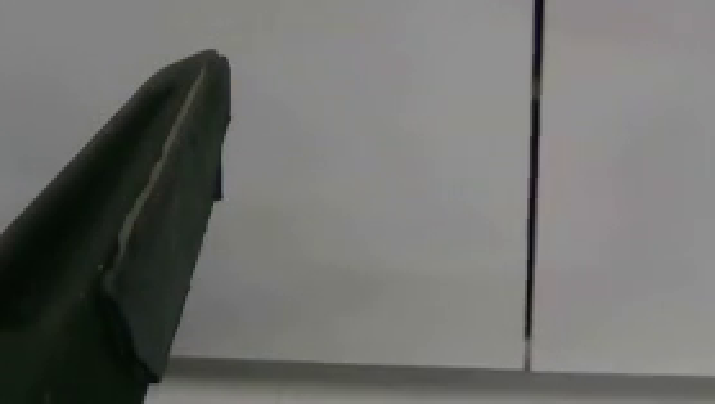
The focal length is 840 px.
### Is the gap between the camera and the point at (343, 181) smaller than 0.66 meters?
Yep.

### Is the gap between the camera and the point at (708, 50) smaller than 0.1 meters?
Nope.

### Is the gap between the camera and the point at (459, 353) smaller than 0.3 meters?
Nope.

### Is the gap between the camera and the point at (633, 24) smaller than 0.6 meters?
Yep.

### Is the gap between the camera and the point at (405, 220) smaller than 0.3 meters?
Nope.

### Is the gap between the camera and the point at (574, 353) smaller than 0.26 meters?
Nope.

